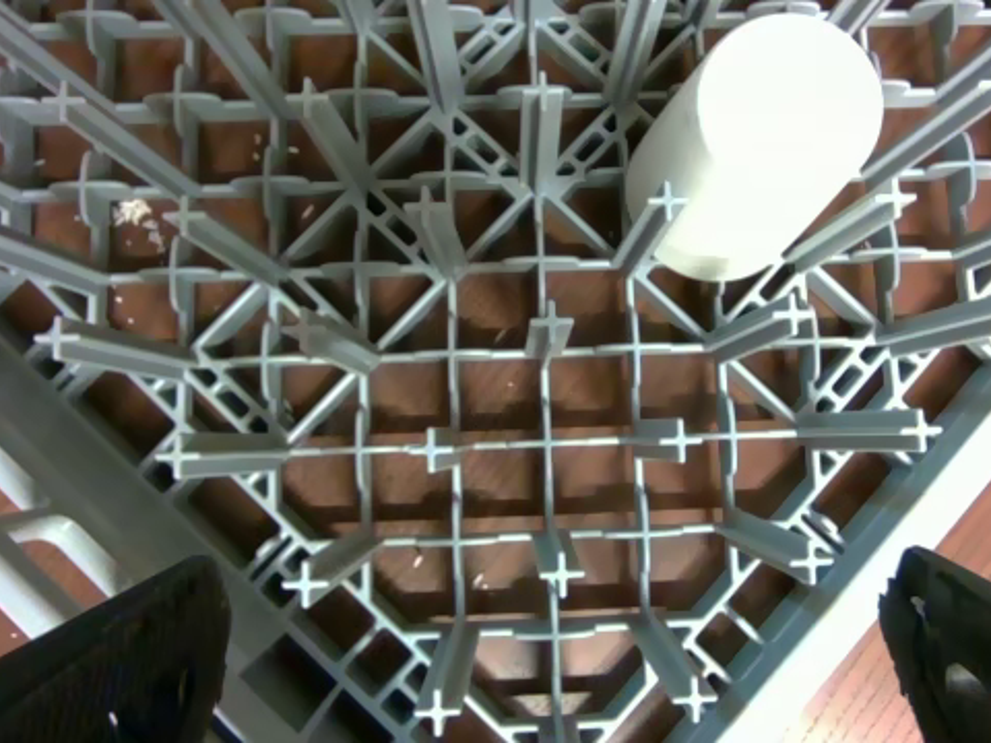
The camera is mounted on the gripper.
- Gripper needs to face the white cup near (x=758, y=143). What's the shift across and up/down? (in cm)
- 6.2 cm right, then 5.0 cm up
- How far past the fingertips, in the pointing direction, is the white cup near (x=758, y=143)? (in cm)
- 13.3 cm
